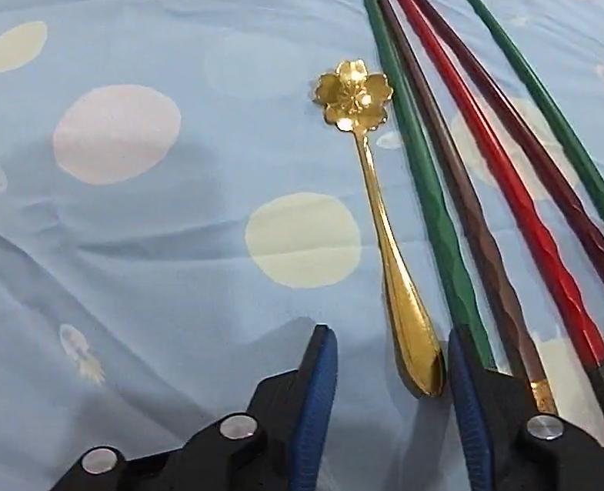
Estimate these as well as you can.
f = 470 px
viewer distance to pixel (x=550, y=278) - 14 cm
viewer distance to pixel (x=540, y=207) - 15 cm
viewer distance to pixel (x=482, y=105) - 17 cm
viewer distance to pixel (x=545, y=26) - 21 cm
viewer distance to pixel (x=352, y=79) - 16 cm
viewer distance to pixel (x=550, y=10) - 21 cm
